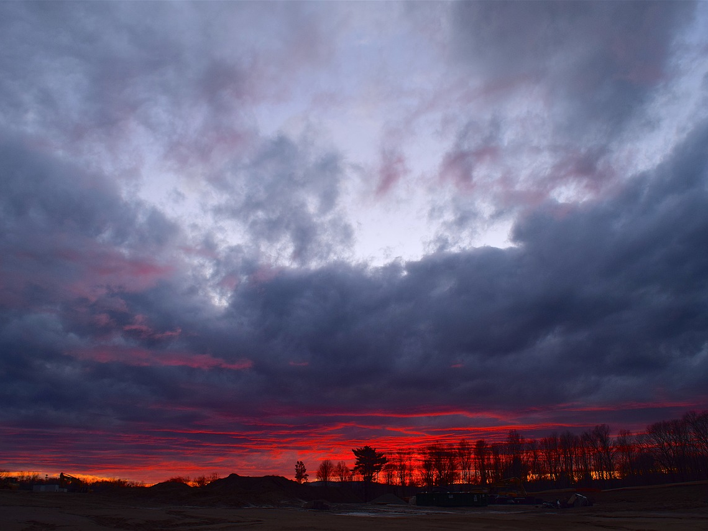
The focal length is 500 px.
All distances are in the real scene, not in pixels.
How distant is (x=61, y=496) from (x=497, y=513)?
63062 mm

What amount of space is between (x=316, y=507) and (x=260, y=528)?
1820 inches

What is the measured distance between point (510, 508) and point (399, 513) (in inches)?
932

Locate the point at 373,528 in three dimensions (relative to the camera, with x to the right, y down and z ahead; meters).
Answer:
(1.36, 18.61, 35.26)

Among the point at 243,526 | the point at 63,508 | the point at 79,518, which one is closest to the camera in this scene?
the point at 243,526

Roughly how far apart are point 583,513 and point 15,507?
63167mm

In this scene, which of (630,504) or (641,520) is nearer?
(641,520)

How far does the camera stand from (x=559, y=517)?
52981mm

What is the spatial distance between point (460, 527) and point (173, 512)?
35.0 meters

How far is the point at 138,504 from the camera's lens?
7252 cm

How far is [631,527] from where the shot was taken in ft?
127

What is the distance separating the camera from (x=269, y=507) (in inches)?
3064

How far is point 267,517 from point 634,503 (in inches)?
2108

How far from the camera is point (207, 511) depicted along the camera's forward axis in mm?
60144

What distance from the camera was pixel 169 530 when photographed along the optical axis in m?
36.6

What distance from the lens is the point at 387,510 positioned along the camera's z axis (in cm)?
7395

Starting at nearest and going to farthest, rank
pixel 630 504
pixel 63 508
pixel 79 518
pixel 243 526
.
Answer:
pixel 243 526
pixel 79 518
pixel 63 508
pixel 630 504

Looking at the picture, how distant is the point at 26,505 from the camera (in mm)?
56886

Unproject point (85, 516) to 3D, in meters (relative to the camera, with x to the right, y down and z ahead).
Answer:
(-24.97, 23.60, 46.98)

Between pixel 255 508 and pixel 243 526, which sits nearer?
pixel 243 526

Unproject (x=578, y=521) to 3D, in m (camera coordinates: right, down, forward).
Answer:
(20.40, 23.50, 45.57)

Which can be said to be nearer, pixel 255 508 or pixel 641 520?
pixel 641 520

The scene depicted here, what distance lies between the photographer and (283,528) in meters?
33.9
